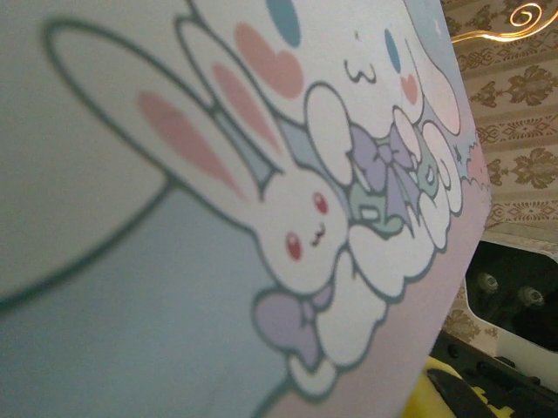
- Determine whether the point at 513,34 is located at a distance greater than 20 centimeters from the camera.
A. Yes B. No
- A
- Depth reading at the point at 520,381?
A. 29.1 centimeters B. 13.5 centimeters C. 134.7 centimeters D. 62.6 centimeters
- B
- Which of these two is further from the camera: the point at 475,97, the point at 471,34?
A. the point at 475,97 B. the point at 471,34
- A
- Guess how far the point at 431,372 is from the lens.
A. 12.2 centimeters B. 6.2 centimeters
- B
